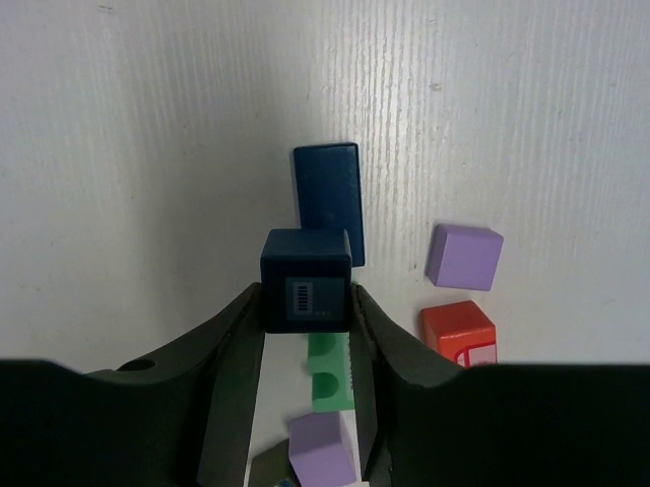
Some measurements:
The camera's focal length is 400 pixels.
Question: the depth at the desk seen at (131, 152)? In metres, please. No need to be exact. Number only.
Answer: 0.19

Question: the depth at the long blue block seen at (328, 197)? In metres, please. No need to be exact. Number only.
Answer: 0.19

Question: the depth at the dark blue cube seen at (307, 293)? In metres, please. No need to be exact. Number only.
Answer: 0.13

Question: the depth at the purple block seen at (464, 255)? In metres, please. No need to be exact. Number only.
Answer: 0.20

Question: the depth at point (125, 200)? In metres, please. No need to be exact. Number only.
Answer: 0.20

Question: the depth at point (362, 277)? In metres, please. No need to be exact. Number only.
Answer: 0.21

